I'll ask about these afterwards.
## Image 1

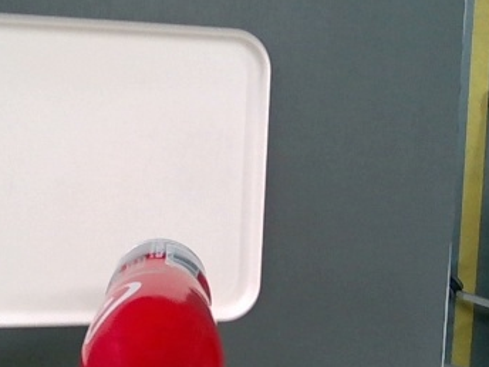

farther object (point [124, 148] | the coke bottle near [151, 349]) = point [124, 148]
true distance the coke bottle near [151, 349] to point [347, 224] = 42 centimetres
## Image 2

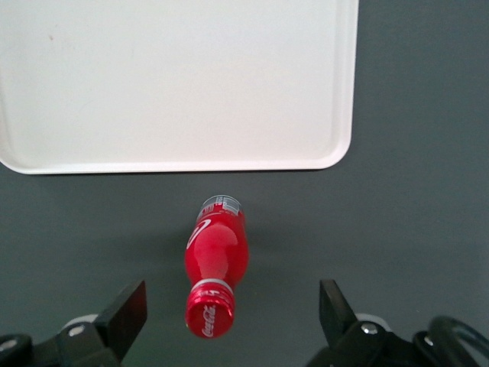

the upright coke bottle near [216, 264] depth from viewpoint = 20 centimetres
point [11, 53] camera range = 29 centimetres
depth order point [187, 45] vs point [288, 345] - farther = point [288, 345]
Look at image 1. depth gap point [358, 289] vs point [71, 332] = 9 centimetres
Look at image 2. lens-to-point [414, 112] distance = 33 centimetres
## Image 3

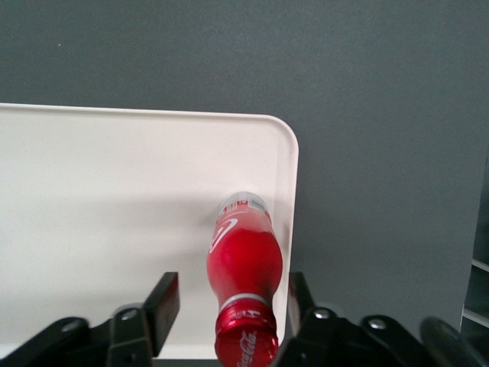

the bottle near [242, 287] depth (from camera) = 15 centimetres
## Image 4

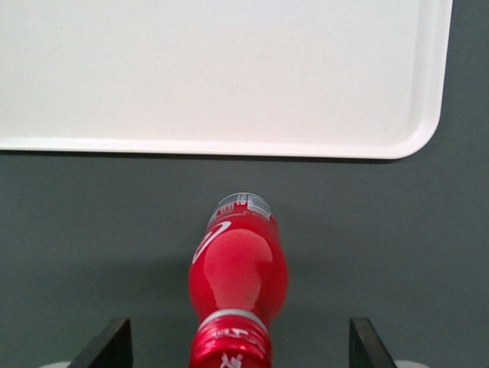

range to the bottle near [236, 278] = 16 centimetres
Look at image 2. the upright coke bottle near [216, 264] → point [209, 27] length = 23 centimetres
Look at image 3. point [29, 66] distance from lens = 26 centimetres
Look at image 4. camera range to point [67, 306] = 31 centimetres
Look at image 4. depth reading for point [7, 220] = 29 centimetres
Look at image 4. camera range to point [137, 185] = 29 centimetres
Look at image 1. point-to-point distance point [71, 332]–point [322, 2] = 38 centimetres
